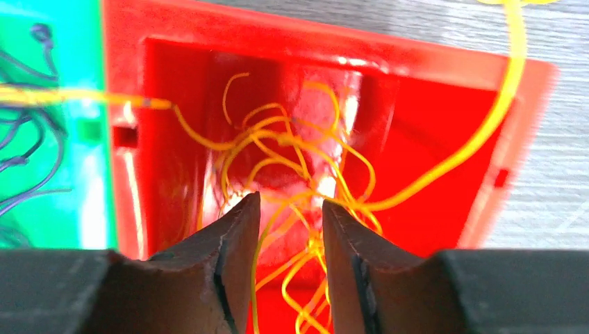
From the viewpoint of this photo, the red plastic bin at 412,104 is 14 cm away.
